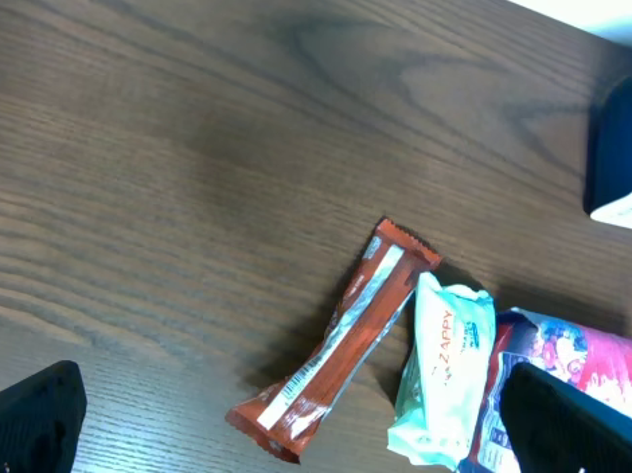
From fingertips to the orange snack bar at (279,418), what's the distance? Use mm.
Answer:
About 176 mm
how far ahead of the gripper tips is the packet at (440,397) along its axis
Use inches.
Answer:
About 4.8 in
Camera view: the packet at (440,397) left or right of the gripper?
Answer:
Right
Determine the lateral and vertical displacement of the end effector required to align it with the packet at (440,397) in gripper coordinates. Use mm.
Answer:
Right by 90 mm and down by 134 mm
